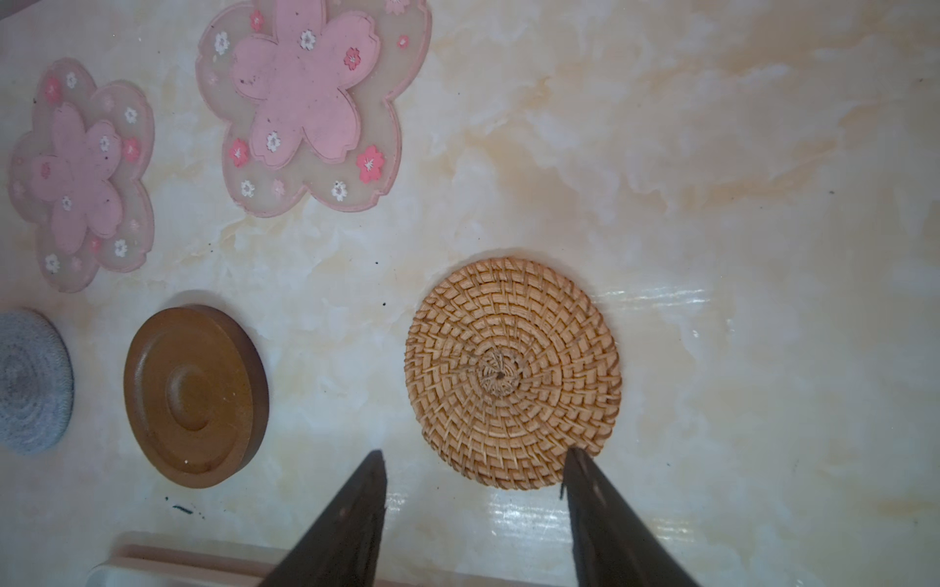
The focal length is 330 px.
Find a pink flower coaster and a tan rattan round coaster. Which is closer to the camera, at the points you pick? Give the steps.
Pink flower coaster: at (305, 68), depth ≈ 19.0 cm
Tan rattan round coaster: at (510, 349), depth ≈ 16.2 cm
Depths: 16.2 < 19.0
Closer: tan rattan round coaster
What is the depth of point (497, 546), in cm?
17.3
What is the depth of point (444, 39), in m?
0.169
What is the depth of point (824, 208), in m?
0.133
